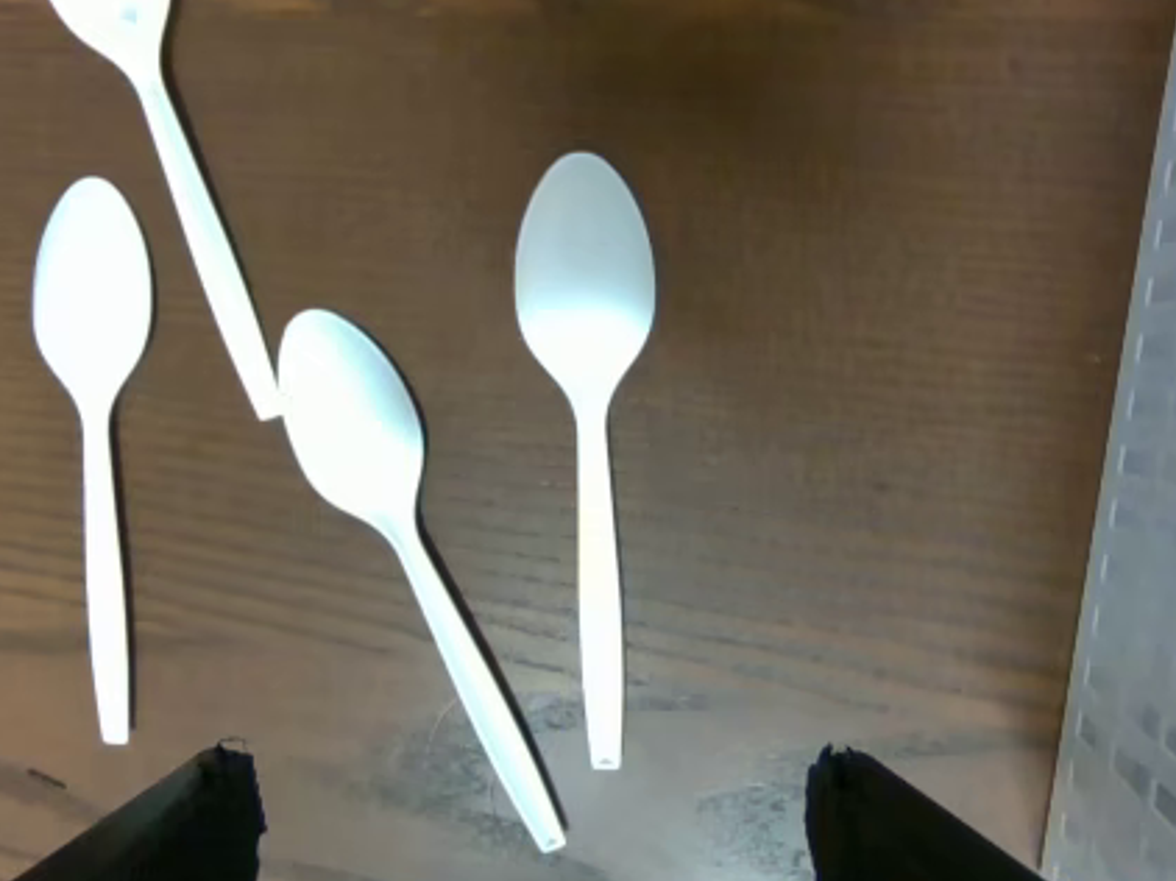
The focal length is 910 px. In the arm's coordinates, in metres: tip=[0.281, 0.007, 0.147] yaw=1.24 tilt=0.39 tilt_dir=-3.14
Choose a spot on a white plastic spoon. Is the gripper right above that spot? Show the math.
White plastic spoon: pixel (90, 277)
Spot straight below the gripper: (594, 552)
Error right in the picture ≈ -0.148 m
Error up in the picture ≈ 0.076 m
Picture right, in the arm's axes = (cos(yaw), sin(yaw)) = (cos(1.24), sin(1.24)) = (0.325, 0.946)
Picture up, in the arm's axes = (-sin(yaw), cos(yaw)) = (-0.946, 0.325)
Move = error right × picture right + error up × picture up = -0.148 × (0.325, 0.946) + 0.076 × (-0.946, 0.325) = (-0.120, -0.115) m
New position = tip + move = (0.281, 0.007) + (-0.120, -0.115) = (0.161, -0.108) m
Distance to move = √((-0.120)² + (-0.115)²) = 0.166 m
Lined up (within 0.02 m)? 0.166 ≥ 0.02, so no
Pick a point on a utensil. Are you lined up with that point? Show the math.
Utensil: pixel (586, 291)
Spot straight below the gripper: (594, 552)
Error right in the picture ≈ -0.003 m
Error up in the picture ≈ 0.071 m
Picture right, in the arm's axes = (cos(yaw), sin(yaw)) = (cos(1.24), sin(1.24)) = (0.325, 0.946)
Picture up, in the arm's axes = (-sin(yaw), cos(yaw)) = (-0.946, 0.325)
Move = error right × picture right + error up × picture up = -0.003 × (0.325, 0.946) + 0.071 × (-0.946, 0.325) = (-0.068, 0.020) m
New position = tip + move = (0.281, 0.007) + (-0.068, 0.020) = (0.213, 0.027) m
Distance to move = √((-0.068)² + 0.020²) = 0.071 m
Lined up (within 0.02 m)? 0.071 ≥ 0.02, so no
